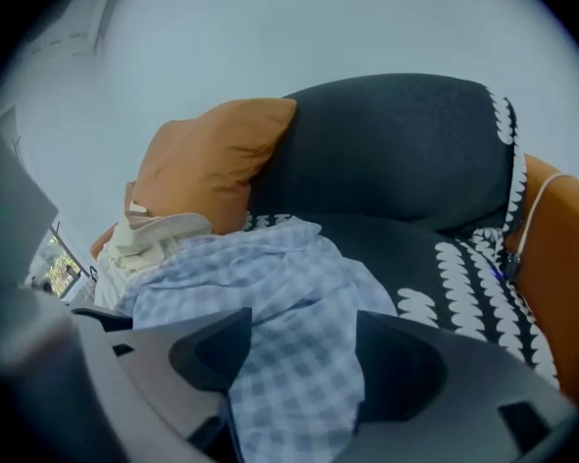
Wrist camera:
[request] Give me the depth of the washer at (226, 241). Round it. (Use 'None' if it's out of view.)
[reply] None
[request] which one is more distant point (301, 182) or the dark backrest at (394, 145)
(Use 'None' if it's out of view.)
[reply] point (301, 182)
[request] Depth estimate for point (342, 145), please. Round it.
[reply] about 22 cm
